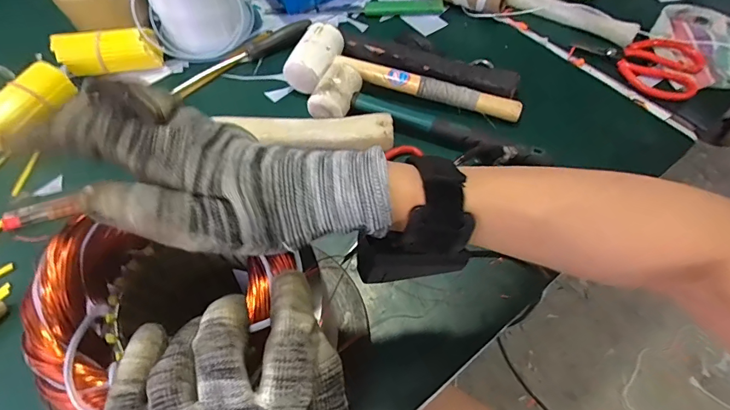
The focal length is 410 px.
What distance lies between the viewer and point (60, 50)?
1.744ft

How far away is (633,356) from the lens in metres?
1.061

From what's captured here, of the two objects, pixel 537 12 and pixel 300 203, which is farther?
pixel 537 12

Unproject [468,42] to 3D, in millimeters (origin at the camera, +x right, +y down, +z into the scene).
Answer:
(153, -241, 611)

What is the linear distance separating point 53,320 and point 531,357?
1.060 meters

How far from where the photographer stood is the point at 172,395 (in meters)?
0.164

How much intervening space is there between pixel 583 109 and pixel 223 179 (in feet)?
1.525

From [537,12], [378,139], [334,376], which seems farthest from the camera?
[537,12]

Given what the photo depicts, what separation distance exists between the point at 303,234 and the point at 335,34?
1.346 feet

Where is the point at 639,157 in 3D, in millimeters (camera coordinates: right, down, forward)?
(307, -53, 461)

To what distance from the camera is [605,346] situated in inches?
43.03

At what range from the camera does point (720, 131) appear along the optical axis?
1.410 meters

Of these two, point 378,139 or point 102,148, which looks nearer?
point 102,148

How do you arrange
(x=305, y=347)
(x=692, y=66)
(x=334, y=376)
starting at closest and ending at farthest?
1. (x=305, y=347)
2. (x=334, y=376)
3. (x=692, y=66)

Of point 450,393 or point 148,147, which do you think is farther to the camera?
point 450,393

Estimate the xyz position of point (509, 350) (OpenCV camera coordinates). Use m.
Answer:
(0.365, 0.367, 1.040)

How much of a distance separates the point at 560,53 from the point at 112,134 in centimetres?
56.7

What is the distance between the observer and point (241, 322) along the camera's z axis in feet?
0.613

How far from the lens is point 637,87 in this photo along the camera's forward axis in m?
0.530

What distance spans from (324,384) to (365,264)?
3.34 inches

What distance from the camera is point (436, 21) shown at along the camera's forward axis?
2.029 feet

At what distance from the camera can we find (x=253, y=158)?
0.209 metres

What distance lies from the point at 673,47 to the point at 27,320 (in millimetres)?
730
